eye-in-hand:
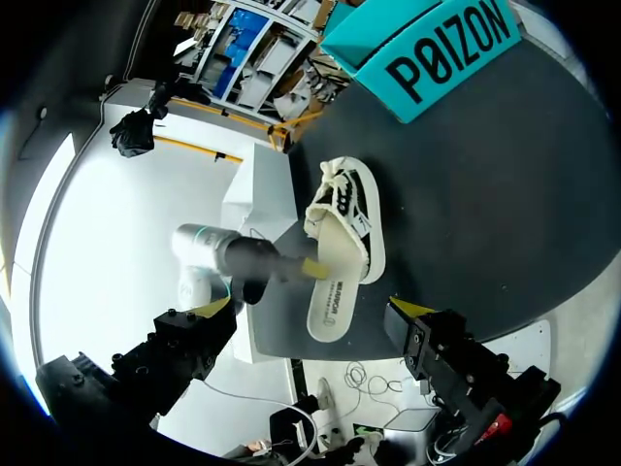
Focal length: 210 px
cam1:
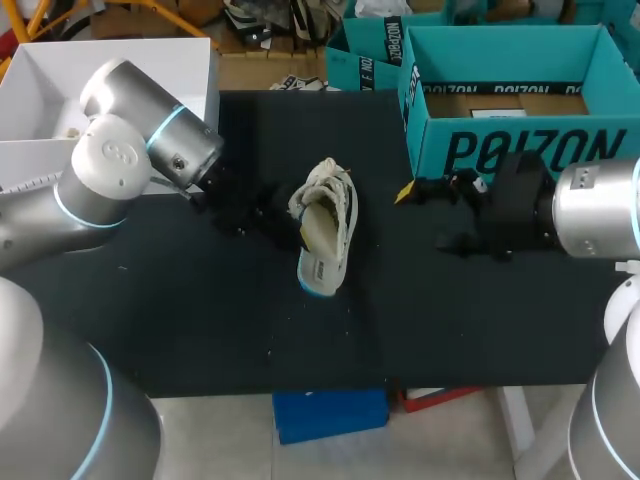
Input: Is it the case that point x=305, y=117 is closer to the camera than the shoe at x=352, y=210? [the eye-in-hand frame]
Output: no
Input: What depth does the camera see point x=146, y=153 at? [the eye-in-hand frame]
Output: The depth is 1400 mm.
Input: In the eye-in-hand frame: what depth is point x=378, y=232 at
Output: Roughly 342 mm from the viewpoint.
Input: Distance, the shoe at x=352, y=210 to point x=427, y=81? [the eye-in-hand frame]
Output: Around 274 mm.
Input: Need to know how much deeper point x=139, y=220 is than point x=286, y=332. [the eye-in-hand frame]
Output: Approximately 702 mm.
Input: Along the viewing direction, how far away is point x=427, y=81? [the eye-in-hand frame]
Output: It's 237 mm away.
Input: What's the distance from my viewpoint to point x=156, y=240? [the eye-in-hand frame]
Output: Depth: 1302 mm.
